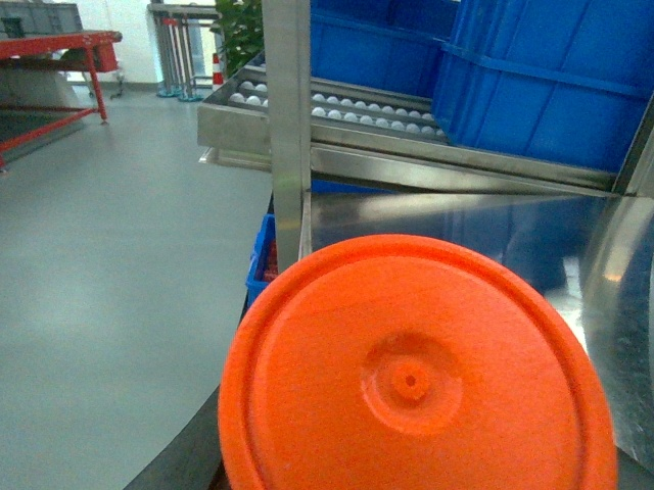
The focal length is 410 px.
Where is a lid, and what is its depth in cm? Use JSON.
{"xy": [399, 361], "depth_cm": 7.0}
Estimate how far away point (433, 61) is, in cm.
113.7
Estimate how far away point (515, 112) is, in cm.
75.3
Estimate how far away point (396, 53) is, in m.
1.125
